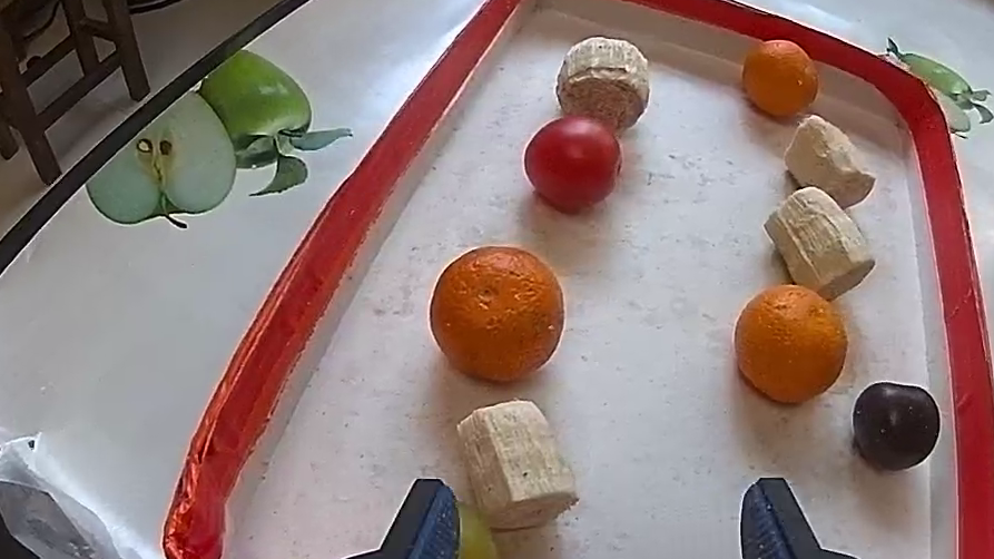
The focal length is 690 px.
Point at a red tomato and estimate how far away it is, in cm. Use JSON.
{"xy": [573, 157], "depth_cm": 22.0}
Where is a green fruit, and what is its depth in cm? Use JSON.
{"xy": [252, 91], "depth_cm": 22.8}
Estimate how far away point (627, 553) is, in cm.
17.2
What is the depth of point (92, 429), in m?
0.157
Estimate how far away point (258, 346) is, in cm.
15.5
